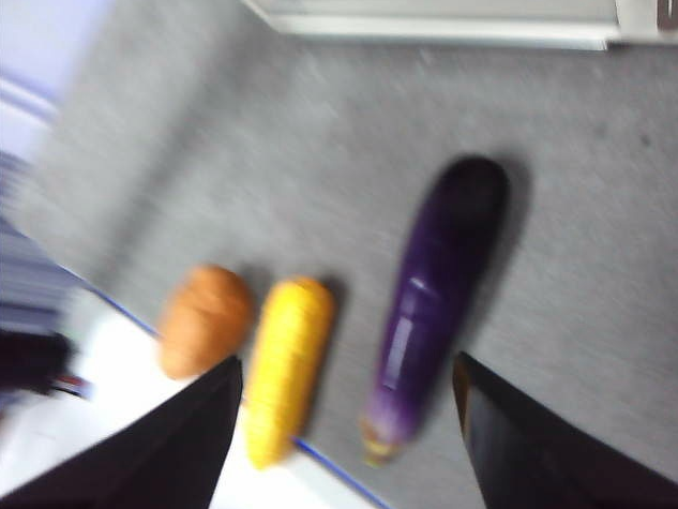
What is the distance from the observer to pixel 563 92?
30.4cm

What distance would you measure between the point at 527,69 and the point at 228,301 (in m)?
0.27

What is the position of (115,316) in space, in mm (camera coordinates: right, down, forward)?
(-235, 65, 513)

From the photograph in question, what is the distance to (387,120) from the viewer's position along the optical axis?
376mm

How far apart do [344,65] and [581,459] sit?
396mm

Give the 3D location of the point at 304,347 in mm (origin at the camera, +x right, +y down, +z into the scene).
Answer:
(-24, 65, 334)

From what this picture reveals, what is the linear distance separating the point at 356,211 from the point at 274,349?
0.12 m

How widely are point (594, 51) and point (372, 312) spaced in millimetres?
219

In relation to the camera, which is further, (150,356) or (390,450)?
(150,356)

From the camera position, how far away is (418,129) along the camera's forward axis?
0.36m

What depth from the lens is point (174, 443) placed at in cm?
8.4

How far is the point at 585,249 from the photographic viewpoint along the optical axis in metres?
0.27

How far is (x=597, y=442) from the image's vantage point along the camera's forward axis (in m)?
0.08

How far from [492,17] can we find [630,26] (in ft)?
0.26

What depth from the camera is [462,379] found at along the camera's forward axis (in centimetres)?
11.0

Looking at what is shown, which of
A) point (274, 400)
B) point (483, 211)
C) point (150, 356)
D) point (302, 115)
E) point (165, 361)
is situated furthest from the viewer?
point (150, 356)

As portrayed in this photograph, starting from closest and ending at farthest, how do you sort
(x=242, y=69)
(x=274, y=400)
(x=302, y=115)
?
(x=274, y=400) → (x=302, y=115) → (x=242, y=69)

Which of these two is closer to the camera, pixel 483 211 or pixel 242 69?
pixel 483 211

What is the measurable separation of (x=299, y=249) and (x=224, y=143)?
0.527 ft

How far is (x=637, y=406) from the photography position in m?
0.24

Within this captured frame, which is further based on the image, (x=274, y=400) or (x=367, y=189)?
(x=367, y=189)

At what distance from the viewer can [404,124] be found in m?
0.37

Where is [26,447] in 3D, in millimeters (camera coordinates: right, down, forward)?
(-351, 217, 548)
